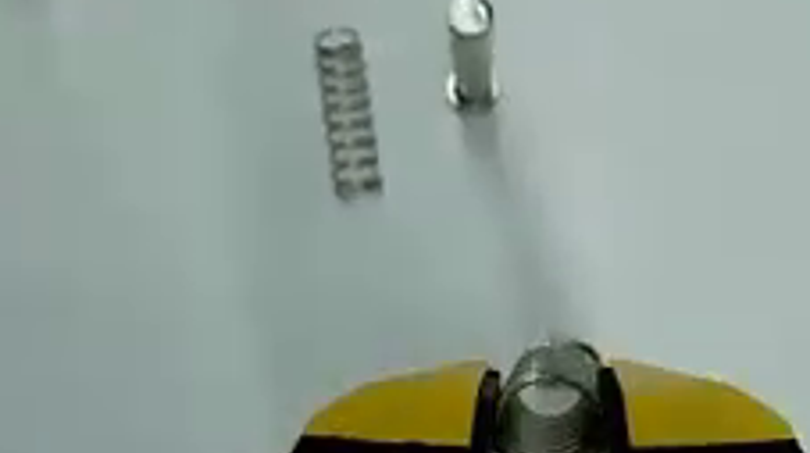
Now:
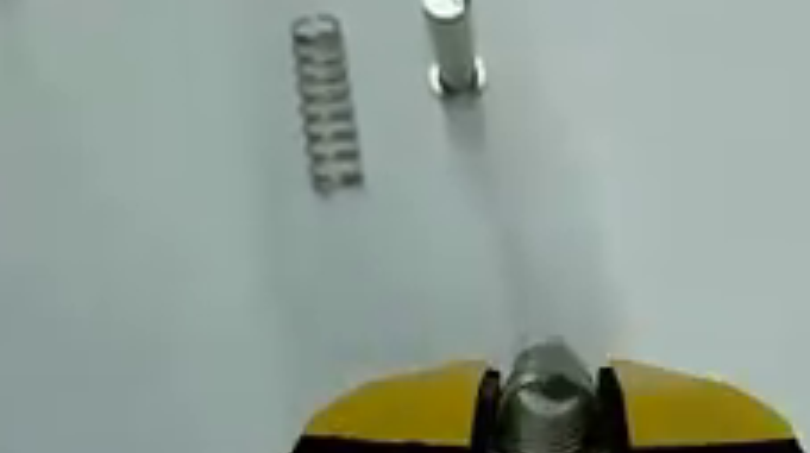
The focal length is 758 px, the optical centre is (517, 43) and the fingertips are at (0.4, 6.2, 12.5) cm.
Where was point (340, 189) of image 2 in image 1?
[360, 193]
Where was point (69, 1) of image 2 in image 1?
[92, 8]
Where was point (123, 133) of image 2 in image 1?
[146, 138]
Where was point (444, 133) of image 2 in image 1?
[460, 142]
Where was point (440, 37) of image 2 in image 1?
[459, 51]
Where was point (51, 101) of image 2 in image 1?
[74, 105]
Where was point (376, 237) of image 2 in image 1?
[393, 241]
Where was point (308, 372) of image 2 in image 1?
[323, 372]
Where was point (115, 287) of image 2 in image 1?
[136, 288]
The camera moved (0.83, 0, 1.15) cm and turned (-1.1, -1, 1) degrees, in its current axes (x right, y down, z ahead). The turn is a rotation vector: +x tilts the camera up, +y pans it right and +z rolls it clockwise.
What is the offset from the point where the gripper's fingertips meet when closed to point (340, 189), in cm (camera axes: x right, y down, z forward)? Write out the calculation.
Match in image 1: (360, 193)
Lens distortion: small
Corrected for the turn = (360, 193) rotated by (1.1, 1, -1) degrees = (377, 180)
Disparity in x = 377 - 340 = 37 px
Pixels from centre = 377 - 517 = -140 px
Depth = (focal length · move right - pixels from centre · move ahead) / disparity = (758 · 0.83 - (-140) · 1.15) / 37 = (629.14 - (-161)) / 37 = 790.14 / 37 = 21.4 cm
Right of the camera ≈ -5.2 cm
Down from the camera ≈ 4.3 cm
From the fingertips = (right, down, depth) - fingertips = (-5.2, 4.3, 21.4) - (0.4, 6.2, 12.5) = (-5.6, -1.9, 8.9) cm
Would closing now pinch that exact spot? no
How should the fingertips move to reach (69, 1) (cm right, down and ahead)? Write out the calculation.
Match in image 1: (92, 8)
Lens distortion: too large to triangulate
Estimated depth ≈ 23.8 cm
Right of the camera ≈ -16.1 cm
Down from the camera ≈ -1.5 cm
From the fingertips = (right, down, depth) - fingertips = (-16.1, -1.5, 23.8) - (0.4, 6.2, 12.5) = (-16.5, -7.7, 11.3) cm
Would closing now pinch that exact spot? no
